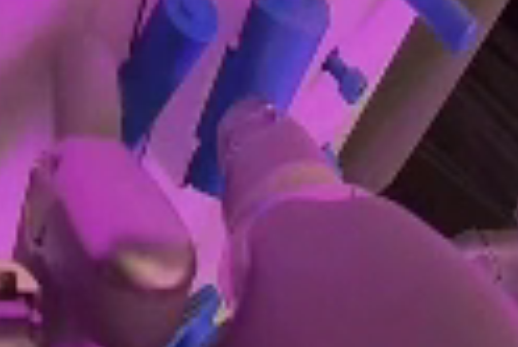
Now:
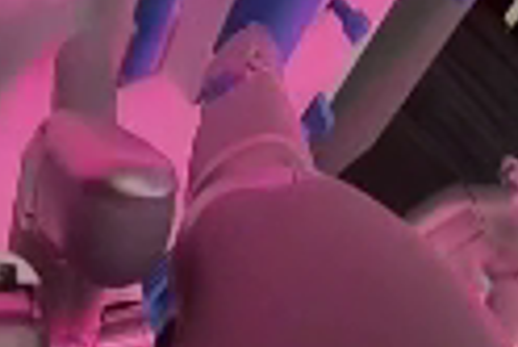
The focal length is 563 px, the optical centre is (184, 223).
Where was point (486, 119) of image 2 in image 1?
[513, 142]
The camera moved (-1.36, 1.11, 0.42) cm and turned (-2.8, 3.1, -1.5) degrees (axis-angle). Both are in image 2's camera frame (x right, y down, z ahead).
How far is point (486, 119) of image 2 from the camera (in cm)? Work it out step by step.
Same point in image 1: (513, 142)
Lens distortion: too large to triangulate
Depth ≈ 178.3 cm
